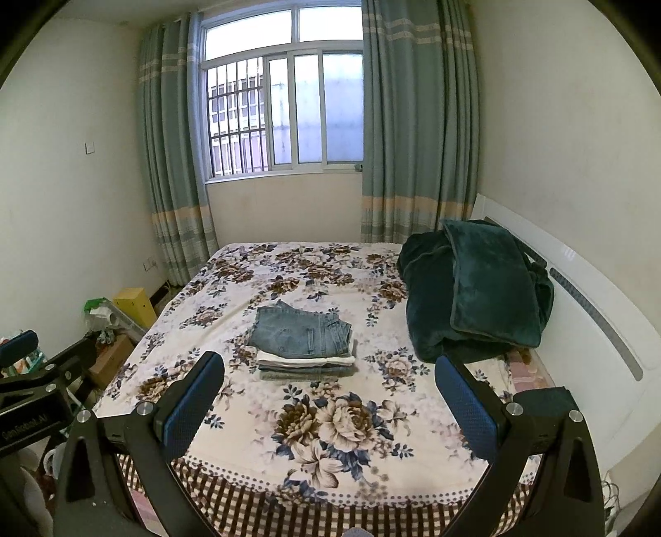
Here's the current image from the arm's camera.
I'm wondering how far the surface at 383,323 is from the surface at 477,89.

1863mm

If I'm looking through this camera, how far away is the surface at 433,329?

856mm

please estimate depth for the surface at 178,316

1188mm

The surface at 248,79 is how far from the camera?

1643mm

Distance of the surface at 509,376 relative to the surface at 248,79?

2730mm

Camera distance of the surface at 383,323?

1132mm

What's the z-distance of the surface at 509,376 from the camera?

794mm

